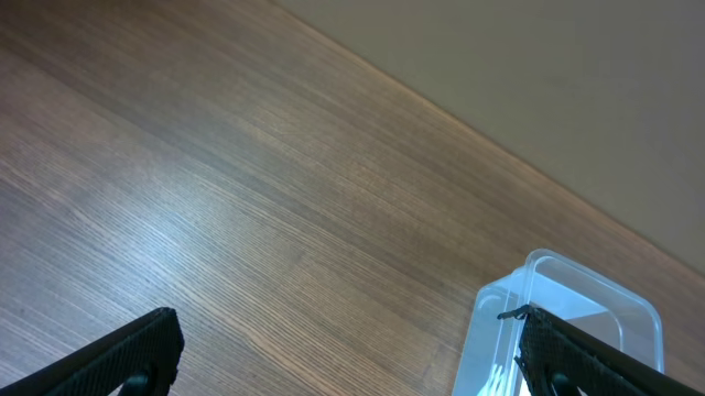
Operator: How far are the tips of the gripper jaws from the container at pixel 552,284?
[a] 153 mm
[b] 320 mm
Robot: b
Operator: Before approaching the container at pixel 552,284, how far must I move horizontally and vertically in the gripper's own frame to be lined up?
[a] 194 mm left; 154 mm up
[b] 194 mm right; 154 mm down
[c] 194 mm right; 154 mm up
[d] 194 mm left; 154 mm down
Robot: b
